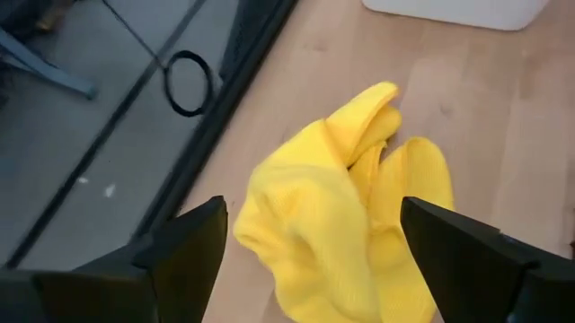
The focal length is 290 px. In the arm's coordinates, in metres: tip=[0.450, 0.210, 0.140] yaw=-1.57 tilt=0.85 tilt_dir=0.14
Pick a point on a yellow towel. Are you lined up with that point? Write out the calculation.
Yellow towel: pixel (318, 225)
Going straight down, the gripper lands at: (323, 241)
Offset right in the picture ≈ -0.002 m
Offset up in the picture ≈ 0.008 m
Picture right, in the arm's axes = (cos(yaw), sin(yaw)) = (cos(-1.57), sin(-1.57)) = (0.001, -1.000)
Picture up, in the arm's axes = (-sin(yaw), cos(yaw)) = (1.000, 0.001)
Move = offset right · picture right + offset up · picture up = -0.002 · (0.001, -1.000) + 0.008 · (1.000, 0.001) = (0.008, 0.002) m
Goal = tip + move = (0.450, 0.210) + (0.008, 0.002) = (0.458, 0.212) m
Distance to move = √(0.008² + 0.002²) = 0.008 m
Lined up (within 0.02 m)? 0.008 < 0.02, so yes
